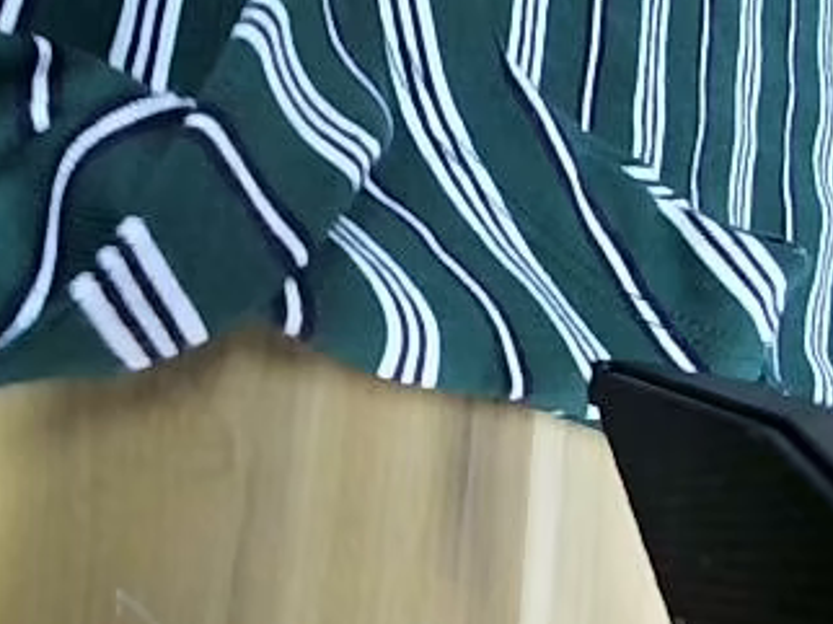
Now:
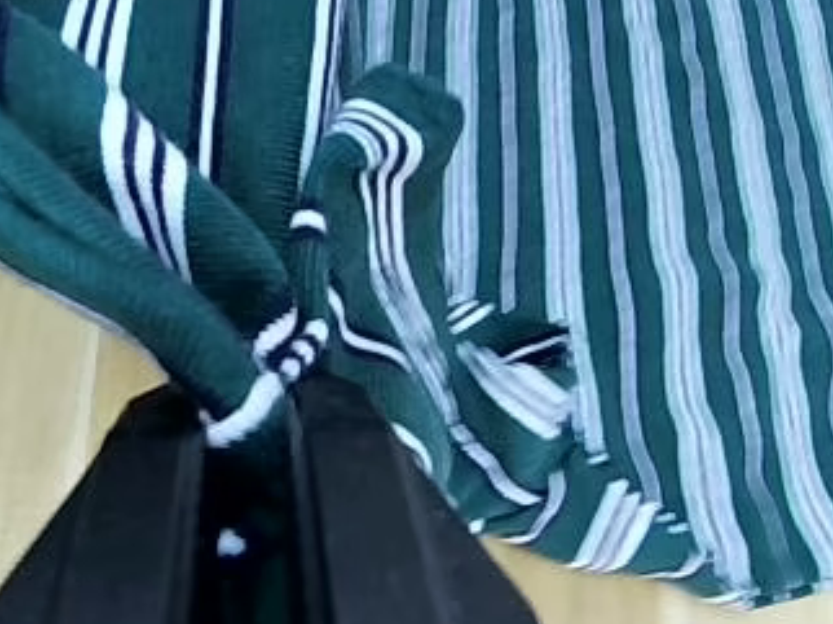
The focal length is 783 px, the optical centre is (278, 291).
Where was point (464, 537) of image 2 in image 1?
on the gripper
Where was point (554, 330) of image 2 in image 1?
moved
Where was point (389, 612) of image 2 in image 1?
on the gripper
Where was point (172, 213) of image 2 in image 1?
moved
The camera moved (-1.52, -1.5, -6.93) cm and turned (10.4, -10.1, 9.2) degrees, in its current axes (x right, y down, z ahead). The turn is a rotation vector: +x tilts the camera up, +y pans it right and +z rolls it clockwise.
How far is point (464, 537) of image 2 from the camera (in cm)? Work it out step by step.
In image 1: it moves with the camera, so can't triangulate
Estimated depth ≈ 6.8 cm
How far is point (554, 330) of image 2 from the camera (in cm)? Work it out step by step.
In image 1: it moved, so can't triangulate
Estimated depth ≈ 21.2 cm
